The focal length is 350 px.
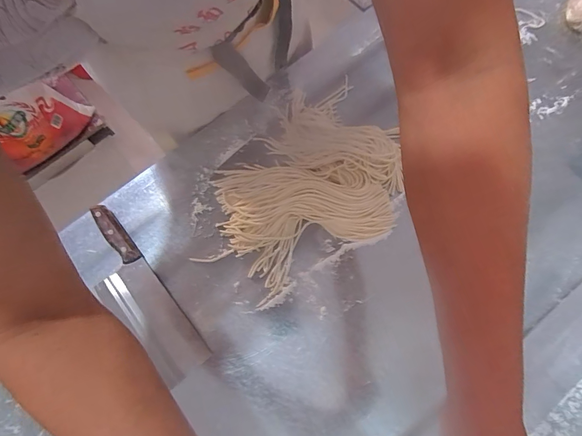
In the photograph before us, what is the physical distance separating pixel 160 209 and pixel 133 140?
1.27 metres

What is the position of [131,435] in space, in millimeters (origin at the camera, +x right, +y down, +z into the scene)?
(-123, 169, 271)

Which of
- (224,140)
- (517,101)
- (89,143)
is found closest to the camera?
(517,101)

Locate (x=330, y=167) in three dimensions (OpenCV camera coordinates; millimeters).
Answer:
(69, -90, 617)

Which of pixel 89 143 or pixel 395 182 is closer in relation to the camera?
pixel 395 182

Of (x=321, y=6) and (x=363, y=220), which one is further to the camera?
(x=321, y=6)

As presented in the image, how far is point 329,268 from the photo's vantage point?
591 mm

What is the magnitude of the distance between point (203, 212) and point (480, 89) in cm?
48.7

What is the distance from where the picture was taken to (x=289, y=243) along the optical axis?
1.969 feet

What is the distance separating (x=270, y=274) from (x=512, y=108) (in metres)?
0.43

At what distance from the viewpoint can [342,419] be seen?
21.05 inches

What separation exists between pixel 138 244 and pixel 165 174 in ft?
0.47

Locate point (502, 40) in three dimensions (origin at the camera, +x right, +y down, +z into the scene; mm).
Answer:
(140, -118, 231)

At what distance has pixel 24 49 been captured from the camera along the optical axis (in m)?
0.24

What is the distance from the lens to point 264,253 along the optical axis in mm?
595

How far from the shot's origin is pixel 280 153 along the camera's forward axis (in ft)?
2.12

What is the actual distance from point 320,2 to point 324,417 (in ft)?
6.47

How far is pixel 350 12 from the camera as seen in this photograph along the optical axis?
182.0 cm

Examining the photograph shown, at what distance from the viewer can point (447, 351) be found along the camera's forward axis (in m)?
0.28

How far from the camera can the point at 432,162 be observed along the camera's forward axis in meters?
0.26

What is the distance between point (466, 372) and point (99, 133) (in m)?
1.80

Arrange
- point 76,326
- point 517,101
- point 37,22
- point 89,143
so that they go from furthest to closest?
point 89,143
point 76,326
point 517,101
point 37,22
